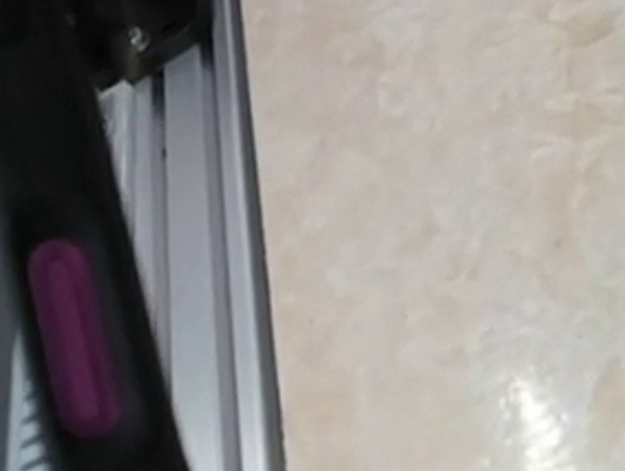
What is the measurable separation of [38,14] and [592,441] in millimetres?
235

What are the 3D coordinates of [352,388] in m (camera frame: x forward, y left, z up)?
(0.365, -0.013, -0.049)

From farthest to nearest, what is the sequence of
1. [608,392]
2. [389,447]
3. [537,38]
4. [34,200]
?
[537,38]
[389,447]
[608,392]
[34,200]

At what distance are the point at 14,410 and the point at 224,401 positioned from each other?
0.115 metres

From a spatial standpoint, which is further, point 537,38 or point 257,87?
point 257,87

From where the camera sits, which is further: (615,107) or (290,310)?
(290,310)

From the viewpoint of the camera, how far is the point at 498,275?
351 mm

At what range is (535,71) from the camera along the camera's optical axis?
0.378 m

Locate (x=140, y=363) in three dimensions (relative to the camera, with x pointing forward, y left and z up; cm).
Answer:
(9.8, 1.5, -1.1)

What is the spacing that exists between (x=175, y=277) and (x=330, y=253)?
0.075 meters

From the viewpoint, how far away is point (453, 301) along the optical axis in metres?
0.357

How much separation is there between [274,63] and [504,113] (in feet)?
0.412

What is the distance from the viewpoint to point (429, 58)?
0.413m

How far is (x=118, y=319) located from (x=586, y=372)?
0.240 meters

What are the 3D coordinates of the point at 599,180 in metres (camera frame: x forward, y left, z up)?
(0.343, -0.088, 0.016)

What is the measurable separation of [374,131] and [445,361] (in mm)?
103

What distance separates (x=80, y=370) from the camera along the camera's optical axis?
0.313 ft

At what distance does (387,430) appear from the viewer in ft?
1.147

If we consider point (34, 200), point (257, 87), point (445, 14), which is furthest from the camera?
point (257, 87)

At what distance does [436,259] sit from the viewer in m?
0.368

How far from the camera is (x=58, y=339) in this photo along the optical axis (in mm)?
96

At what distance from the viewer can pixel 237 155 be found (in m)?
0.453
